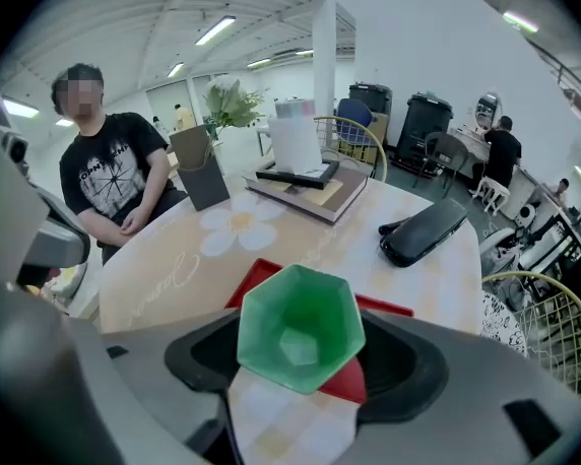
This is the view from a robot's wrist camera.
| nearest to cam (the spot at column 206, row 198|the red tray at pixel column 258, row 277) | red tray at pixel column 258, row 277 |
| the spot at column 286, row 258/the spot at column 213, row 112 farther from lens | spot at column 213, row 112 |
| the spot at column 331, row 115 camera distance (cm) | 182.1 |
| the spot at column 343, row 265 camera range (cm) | 19.5 |
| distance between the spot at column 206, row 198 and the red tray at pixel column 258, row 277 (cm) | 22.8 |
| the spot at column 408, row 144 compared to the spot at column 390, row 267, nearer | spot at column 390, row 267 |
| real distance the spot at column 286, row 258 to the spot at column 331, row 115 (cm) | 242.1 |
